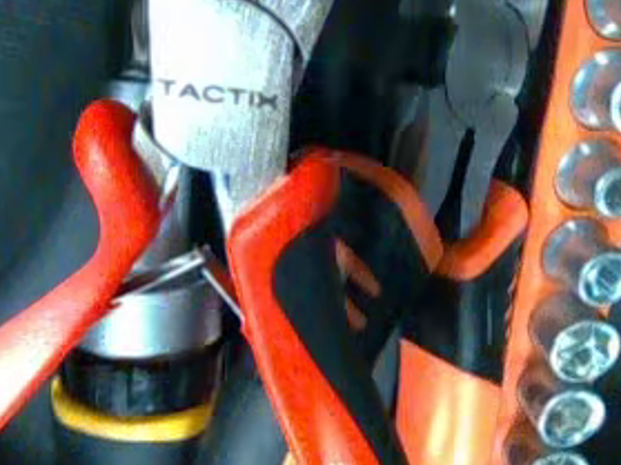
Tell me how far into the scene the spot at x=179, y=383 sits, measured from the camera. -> 97 millimetres.
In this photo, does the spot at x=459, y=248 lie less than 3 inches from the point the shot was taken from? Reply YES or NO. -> NO.
